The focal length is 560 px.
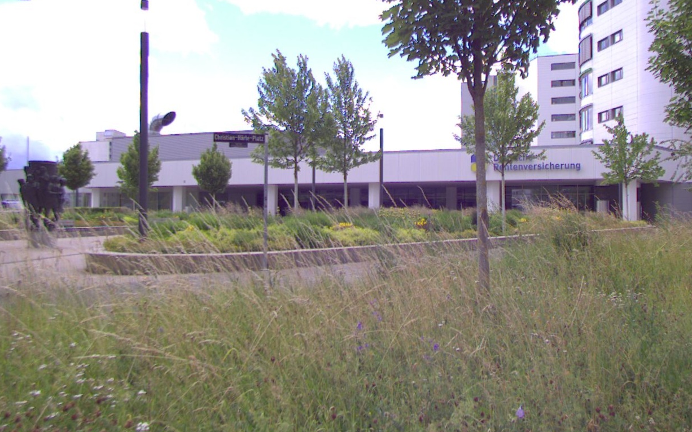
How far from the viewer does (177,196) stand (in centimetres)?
5390

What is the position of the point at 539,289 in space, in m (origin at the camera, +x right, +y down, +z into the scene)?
(2.38, 0.87, 6.80)

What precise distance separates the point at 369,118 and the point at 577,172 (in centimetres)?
2370

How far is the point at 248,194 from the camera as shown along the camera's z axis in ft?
200

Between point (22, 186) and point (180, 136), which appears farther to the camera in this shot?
point (180, 136)

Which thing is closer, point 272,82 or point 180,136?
point 272,82

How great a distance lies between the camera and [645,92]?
4464cm

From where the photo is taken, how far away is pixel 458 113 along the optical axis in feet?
69.7

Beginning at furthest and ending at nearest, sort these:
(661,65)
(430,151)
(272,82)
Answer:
1. (430,151)
2. (272,82)
3. (661,65)

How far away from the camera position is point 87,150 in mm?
38523

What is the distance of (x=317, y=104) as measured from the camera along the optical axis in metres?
23.3

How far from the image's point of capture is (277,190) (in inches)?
2003

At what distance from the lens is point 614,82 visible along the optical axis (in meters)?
48.5

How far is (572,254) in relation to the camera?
311 inches

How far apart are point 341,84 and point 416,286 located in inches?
689

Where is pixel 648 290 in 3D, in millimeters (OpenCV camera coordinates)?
(3204, 754, 5767)

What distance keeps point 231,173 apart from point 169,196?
11.3 meters

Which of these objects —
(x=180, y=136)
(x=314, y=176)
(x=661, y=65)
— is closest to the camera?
(x=661, y=65)

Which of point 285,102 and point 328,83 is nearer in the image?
point 285,102

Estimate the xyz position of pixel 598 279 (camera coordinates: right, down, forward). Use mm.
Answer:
(3247, 783, 7038)

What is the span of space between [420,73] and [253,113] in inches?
589

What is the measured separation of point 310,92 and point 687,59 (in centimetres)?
1193

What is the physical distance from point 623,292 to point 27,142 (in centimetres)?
5645
